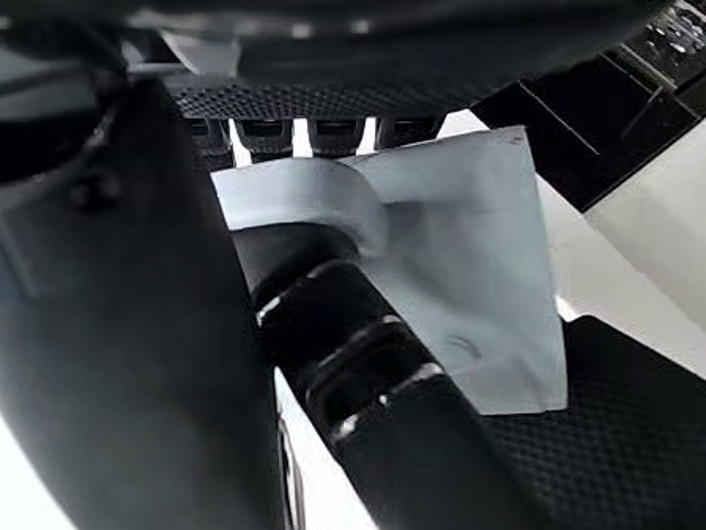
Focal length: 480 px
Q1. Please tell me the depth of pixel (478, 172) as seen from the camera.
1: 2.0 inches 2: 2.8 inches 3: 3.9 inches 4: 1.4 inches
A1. 3

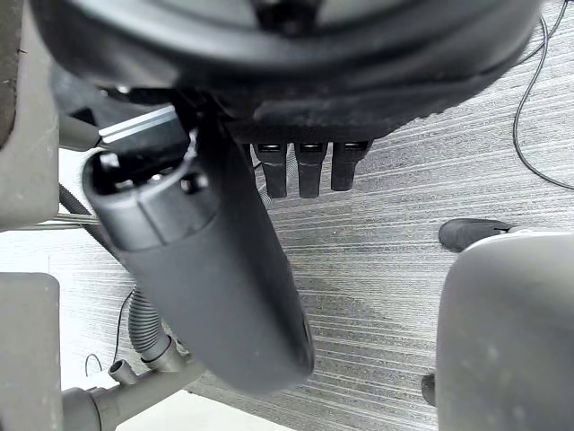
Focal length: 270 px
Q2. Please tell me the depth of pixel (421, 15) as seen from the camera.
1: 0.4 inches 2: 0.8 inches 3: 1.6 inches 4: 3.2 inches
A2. 3

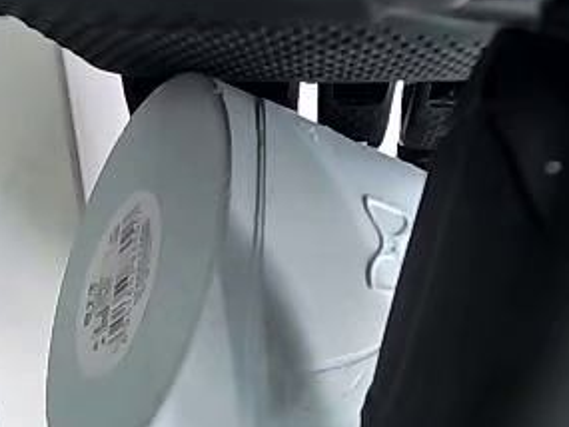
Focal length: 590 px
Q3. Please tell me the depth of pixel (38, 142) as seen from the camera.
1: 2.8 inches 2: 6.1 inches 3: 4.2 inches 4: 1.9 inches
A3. 2

